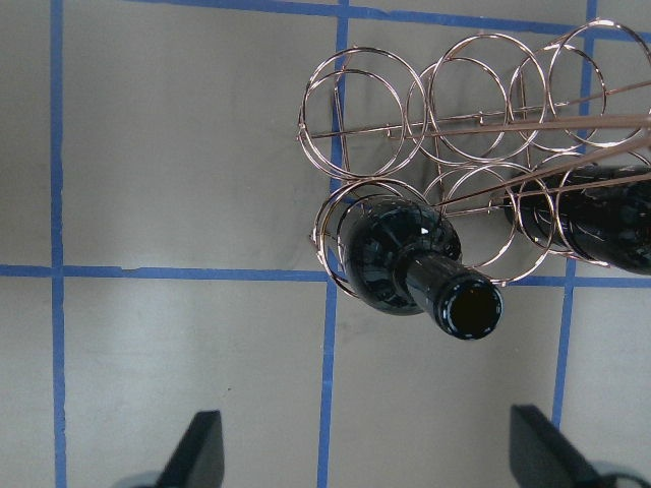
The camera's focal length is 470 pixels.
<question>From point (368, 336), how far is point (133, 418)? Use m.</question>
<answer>approx. 0.232 m</answer>
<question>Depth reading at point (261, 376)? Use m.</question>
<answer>approx. 0.445 m</answer>
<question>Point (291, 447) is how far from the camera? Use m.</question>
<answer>approx. 0.455 m</answer>
